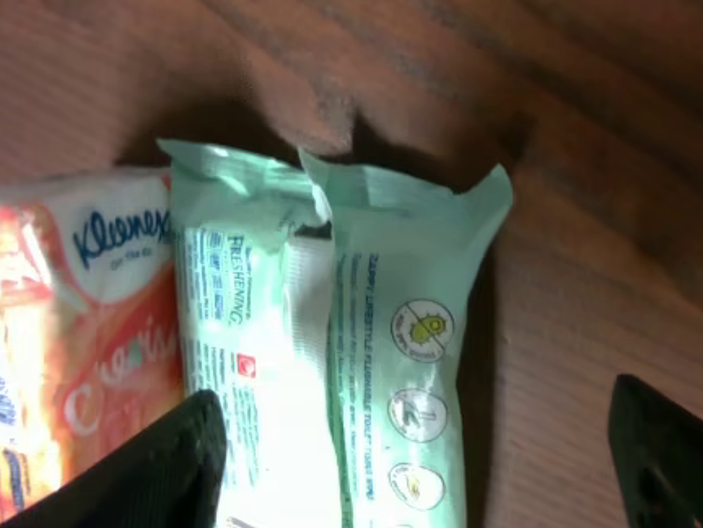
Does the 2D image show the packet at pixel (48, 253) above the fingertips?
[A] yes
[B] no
A
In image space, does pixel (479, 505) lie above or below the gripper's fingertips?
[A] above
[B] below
B
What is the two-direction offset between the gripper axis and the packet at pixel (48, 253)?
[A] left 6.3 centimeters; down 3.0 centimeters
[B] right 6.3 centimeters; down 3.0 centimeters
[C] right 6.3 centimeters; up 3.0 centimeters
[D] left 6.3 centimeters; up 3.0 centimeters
D
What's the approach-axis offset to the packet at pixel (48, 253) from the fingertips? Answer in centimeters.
1.1 centimeters.
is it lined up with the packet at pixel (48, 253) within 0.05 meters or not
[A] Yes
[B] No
B
